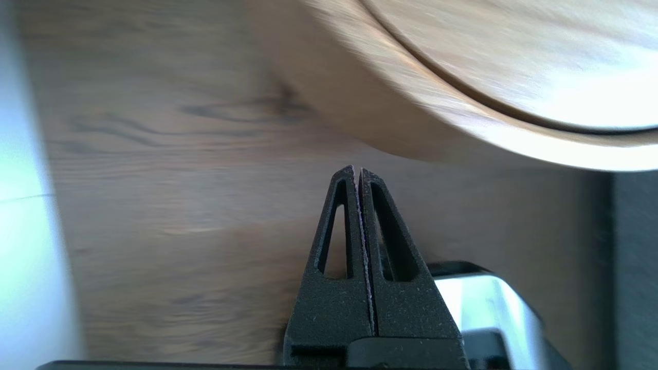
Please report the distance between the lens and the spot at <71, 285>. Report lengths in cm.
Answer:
63.9 centimetres
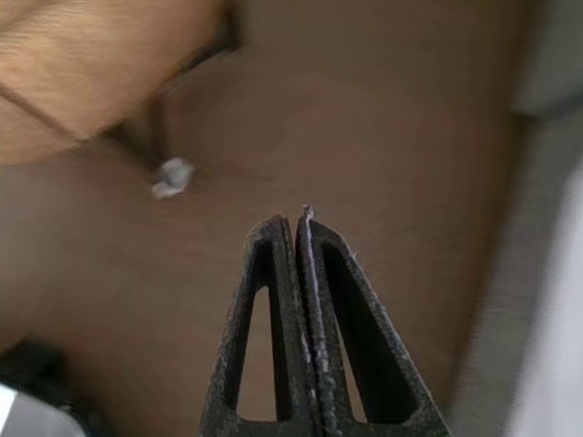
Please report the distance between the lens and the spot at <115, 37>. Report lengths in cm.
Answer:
34.3 centimetres
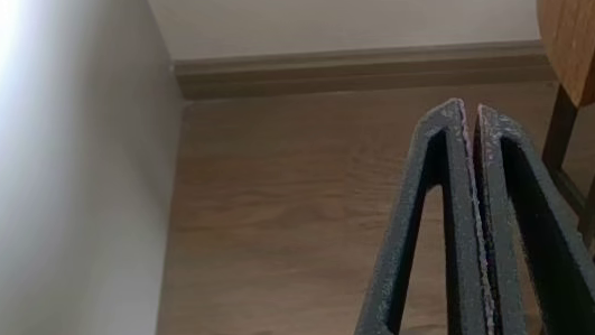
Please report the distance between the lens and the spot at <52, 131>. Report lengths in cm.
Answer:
65.5 centimetres
